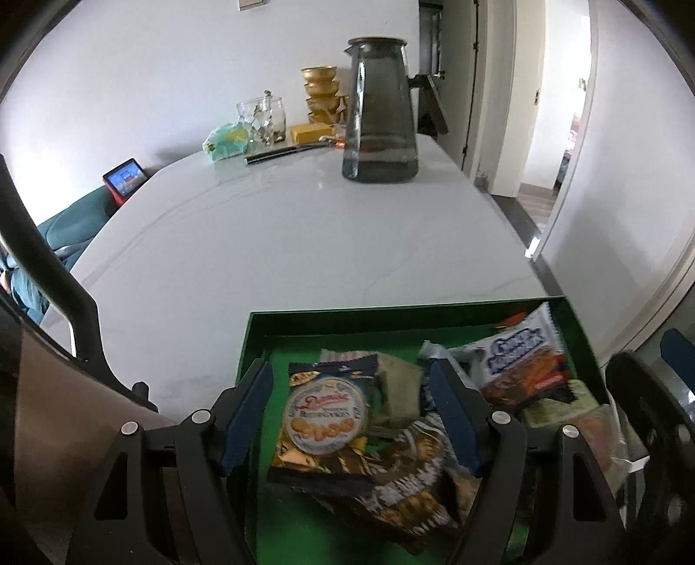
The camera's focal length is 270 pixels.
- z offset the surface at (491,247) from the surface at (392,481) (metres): 0.19
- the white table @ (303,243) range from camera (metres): 0.31
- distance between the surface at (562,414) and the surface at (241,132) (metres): 0.75
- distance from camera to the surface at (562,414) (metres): 0.13
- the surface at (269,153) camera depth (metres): 0.51
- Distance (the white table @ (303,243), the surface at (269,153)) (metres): 0.34
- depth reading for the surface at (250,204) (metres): 0.38
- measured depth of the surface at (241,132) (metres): 0.52
